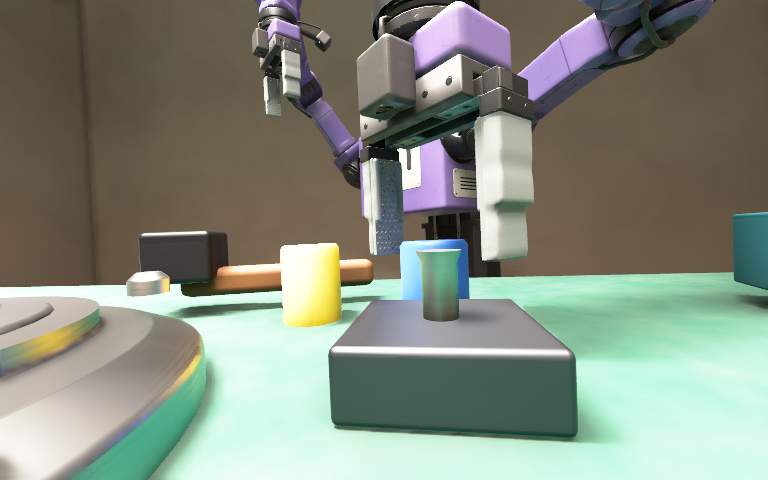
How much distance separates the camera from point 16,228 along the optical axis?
5.785 feet

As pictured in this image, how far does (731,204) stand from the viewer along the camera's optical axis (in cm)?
159.3

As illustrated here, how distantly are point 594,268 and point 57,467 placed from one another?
202.8 centimetres

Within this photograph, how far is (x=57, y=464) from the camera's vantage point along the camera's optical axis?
2.66 inches

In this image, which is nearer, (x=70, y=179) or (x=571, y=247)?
(x=571, y=247)

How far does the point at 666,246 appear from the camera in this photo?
1.64m

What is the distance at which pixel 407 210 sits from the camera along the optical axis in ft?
2.52

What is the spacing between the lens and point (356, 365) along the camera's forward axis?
106mm

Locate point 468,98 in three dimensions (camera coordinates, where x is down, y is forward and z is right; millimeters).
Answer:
(-73, 163, 44)

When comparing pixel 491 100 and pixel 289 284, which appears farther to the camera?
pixel 289 284

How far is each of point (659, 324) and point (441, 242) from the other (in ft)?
0.50

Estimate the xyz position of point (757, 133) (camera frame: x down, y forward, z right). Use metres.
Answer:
(-0.531, 1.569, 1.862)

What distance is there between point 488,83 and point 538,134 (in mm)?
1825

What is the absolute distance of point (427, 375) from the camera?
10.2 centimetres

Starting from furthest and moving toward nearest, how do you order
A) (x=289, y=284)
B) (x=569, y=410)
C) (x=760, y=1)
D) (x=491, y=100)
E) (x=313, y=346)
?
(x=760, y=1), (x=289, y=284), (x=313, y=346), (x=491, y=100), (x=569, y=410)

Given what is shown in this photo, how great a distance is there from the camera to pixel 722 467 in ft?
0.28

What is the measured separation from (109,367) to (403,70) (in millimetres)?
183

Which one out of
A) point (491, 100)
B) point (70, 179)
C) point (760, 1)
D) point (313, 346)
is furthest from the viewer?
point (70, 179)

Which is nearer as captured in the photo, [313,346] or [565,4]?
[313,346]

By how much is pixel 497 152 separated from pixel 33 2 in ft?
10.12

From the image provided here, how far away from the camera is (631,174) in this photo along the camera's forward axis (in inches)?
65.26

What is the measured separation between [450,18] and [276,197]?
193.7 centimetres

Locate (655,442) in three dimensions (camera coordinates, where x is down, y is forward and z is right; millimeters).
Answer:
(61, 94, 82)
